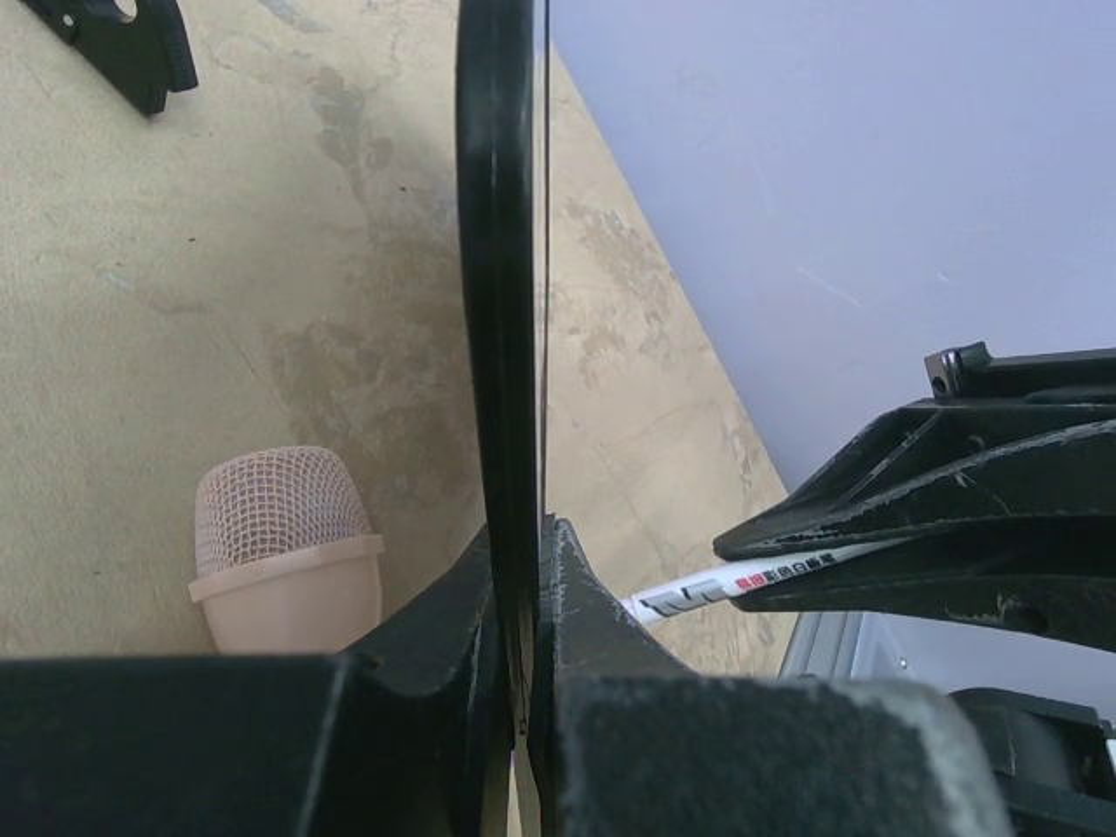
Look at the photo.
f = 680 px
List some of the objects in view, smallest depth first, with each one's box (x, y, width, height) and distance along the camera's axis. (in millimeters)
- black metal bracket: [715, 344, 401, 306]; 166 mm
- beige mesh basket: [190, 446, 192, 206]; 168 mm
- black metal bracket: [23, 0, 176, 117]; 218 mm

